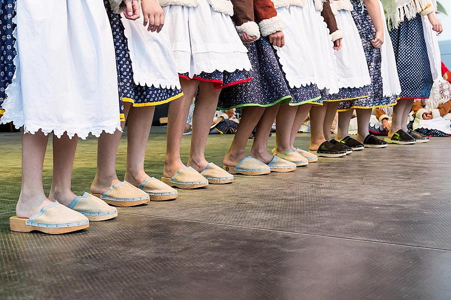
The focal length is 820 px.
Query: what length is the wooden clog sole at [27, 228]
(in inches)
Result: Approximately 8.5 inches.
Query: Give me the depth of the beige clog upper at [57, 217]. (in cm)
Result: Approximately 219.9 centimetres.
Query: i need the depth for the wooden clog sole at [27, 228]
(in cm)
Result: Approximately 220.8 centimetres.
